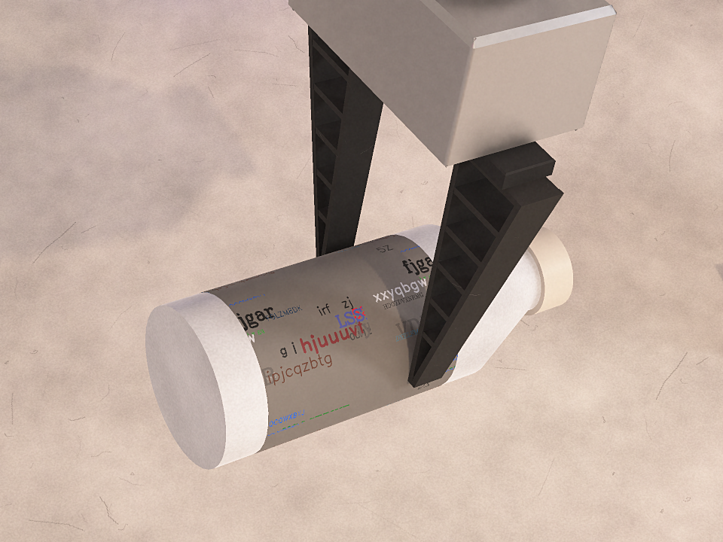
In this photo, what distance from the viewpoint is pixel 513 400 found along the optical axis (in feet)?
2.29

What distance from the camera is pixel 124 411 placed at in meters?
0.69

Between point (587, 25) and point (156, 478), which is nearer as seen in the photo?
point (587, 25)

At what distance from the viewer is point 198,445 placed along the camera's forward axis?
51.1 centimetres

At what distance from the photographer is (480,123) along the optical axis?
1.417 ft

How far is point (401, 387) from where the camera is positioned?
1.723 ft

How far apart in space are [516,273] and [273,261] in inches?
8.42

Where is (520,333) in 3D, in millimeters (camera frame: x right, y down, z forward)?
(72, 28, 721)

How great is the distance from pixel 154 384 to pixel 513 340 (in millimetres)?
234

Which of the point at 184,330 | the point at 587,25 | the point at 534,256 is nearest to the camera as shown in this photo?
the point at 587,25

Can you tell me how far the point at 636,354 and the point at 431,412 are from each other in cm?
9.9

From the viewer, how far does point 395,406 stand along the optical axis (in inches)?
27.32

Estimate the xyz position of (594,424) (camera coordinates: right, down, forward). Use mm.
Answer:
(101, 67, 691)

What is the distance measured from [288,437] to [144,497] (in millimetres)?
170

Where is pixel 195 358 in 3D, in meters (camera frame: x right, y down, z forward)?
(-0.051, 0.027, 0.494)

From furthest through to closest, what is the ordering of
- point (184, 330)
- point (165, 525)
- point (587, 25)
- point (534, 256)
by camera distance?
point (165, 525) > point (534, 256) > point (184, 330) > point (587, 25)

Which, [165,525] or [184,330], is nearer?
[184,330]

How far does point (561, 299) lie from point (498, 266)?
10.6cm

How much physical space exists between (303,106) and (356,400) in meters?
0.32

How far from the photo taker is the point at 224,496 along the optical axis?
0.66 metres

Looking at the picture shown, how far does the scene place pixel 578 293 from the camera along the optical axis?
0.74m

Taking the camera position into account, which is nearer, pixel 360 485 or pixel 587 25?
pixel 587 25

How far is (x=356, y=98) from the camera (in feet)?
1.66
